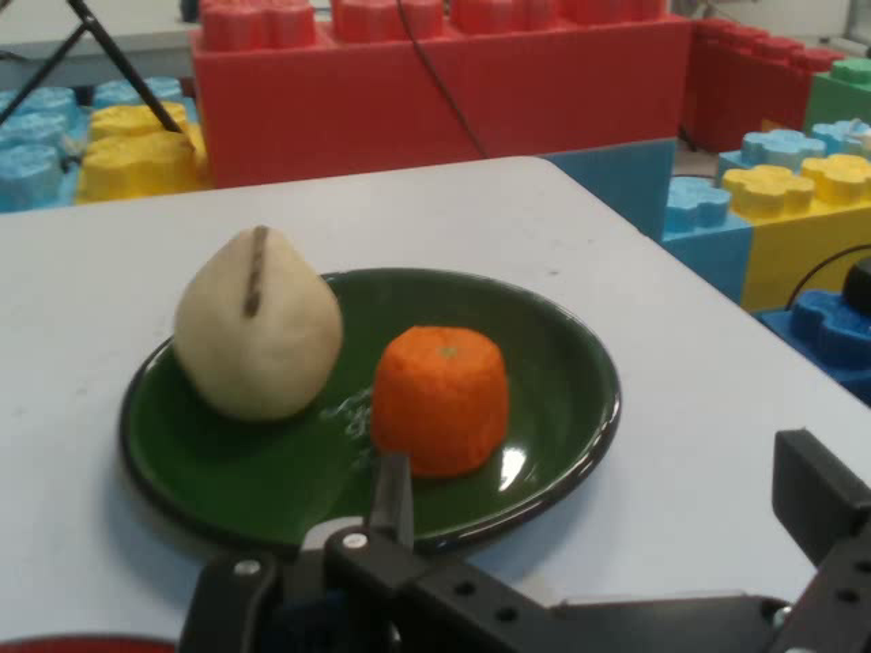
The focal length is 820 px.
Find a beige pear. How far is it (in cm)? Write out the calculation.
Position in the image: (259, 319)
Endpoints: (201, 270), (314, 396)
Size in the image = √((314 - 201)² + (396 - 270)²) = 169 px
Actual size ≈ 7.9 cm
Depth = focal length × actual size / size in the image = 820 × 7.9 / 169 = 38.3 cm
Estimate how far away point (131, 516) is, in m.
0.352
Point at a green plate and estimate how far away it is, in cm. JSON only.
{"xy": [247, 483], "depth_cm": 36.4}
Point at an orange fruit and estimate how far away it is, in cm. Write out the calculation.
Position in the image: (440, 393)
Endpoints: (440, 327), (440, 476)
Size in the image = 476 - 327 = 149 px
Actual size ≈ 6.8 cm
Depth = focal length × actual size / size in the image = 820 × 6.8 / 149 = 37.4 cm
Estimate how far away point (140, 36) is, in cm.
126.9
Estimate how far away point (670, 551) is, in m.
0.333
